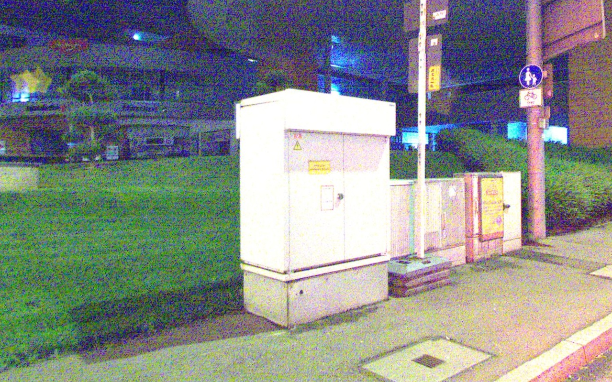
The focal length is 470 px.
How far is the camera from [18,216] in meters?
5.94

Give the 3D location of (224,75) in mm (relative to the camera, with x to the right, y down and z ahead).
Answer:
(-9048, -12437, 52942)

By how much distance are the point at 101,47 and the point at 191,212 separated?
1866 inches

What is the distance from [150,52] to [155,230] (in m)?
47.4

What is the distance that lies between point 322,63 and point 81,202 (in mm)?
43080

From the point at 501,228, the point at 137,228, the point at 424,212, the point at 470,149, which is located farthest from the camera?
the point at 470,149

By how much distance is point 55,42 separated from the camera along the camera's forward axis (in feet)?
159

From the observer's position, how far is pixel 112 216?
647 cm

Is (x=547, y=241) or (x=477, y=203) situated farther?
(x=547, y=241)

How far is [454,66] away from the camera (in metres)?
48.4

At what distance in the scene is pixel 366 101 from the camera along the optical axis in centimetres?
433

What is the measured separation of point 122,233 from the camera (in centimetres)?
593

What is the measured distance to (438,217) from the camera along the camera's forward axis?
588 cm

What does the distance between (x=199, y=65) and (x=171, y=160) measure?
4095 centimetres

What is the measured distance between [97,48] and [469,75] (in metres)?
40.0

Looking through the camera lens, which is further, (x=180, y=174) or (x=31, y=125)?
(x=31, y=125)

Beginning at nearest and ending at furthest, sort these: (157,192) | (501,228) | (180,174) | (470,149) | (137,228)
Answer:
(137,228) < (501,228) < (157,192) < (180,174) < (470,149)

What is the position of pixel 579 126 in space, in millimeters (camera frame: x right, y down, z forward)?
(14880, -3369, 24697)

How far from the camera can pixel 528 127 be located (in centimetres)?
6427

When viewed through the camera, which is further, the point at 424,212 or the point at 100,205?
the point at 100,205

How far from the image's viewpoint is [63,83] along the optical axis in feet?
41.3

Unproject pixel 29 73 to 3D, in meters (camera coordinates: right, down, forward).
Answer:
(-30.29, -12.49, 53.85)

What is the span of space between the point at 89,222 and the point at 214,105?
4772 cm
